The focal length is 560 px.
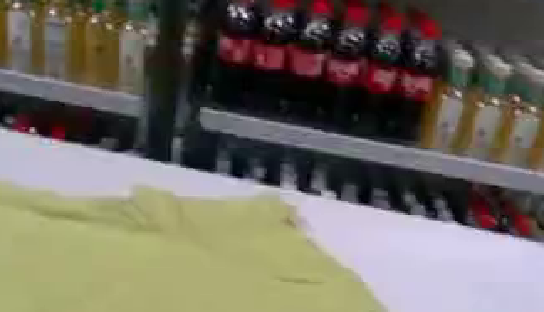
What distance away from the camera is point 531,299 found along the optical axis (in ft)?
1.52

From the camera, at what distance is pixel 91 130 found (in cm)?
127.3

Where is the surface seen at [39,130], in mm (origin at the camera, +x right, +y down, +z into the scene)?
(-485, -52, 1187)

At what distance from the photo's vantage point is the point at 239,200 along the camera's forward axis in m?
0.53

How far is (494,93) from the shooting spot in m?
1.08

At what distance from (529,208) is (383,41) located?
566mm

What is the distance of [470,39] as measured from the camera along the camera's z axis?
4.450 feet

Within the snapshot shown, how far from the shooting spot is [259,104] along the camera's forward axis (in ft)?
3.70

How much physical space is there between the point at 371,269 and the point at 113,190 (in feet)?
0.80

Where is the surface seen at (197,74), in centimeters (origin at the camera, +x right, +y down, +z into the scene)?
(-13.8, -14.8, 106.6)

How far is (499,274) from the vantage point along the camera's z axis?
499 mm

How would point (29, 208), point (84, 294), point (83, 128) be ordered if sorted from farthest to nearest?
1. point (83, 128)
2. point (29, 208)
3. point (84, 294)

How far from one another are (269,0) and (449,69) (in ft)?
1.20

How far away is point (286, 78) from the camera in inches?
43.68

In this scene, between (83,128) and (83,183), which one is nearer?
(83,183)

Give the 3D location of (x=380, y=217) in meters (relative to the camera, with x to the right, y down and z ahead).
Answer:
(0.113, 0.064, 0.573)

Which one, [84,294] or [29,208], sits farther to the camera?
[29,208]

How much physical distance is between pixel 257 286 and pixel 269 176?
865 millimetres

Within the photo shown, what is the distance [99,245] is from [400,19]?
82.6 cm

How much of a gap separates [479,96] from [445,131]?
91mm

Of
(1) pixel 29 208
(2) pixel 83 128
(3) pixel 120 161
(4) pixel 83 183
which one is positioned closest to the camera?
(1) pixel 29 208

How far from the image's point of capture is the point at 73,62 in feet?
3.68
